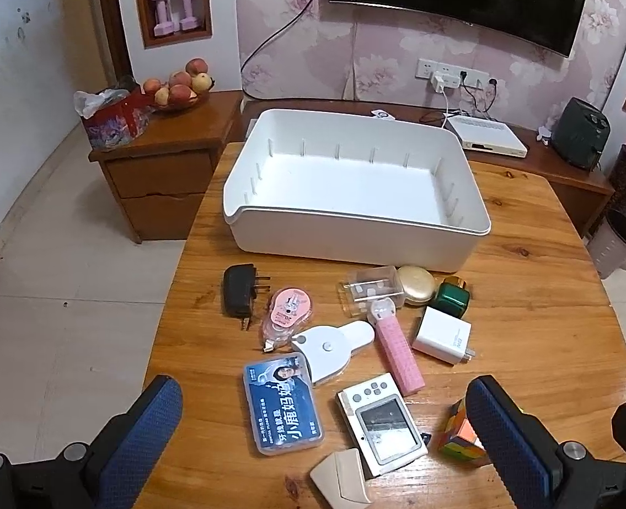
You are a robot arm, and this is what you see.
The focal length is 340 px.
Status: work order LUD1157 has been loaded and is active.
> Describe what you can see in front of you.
A wooden table holds a white plastic bin and an assortment of small items, including a blue case, a pink stick-shaped item, power adapters and a small device with a screen. Behind it are a low wooden cabinet with electronics, a side cabinet with fruit on top, and a floral wall with a screen mounted on it. Two dark gripper parts show at the lower left and right.
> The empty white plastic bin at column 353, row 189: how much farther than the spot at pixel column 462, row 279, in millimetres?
101
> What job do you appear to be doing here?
I appear to be getting ready to put the small items on the table into the white bin.
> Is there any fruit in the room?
Yes, in the background.
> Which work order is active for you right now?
The active work order is LUD1157.
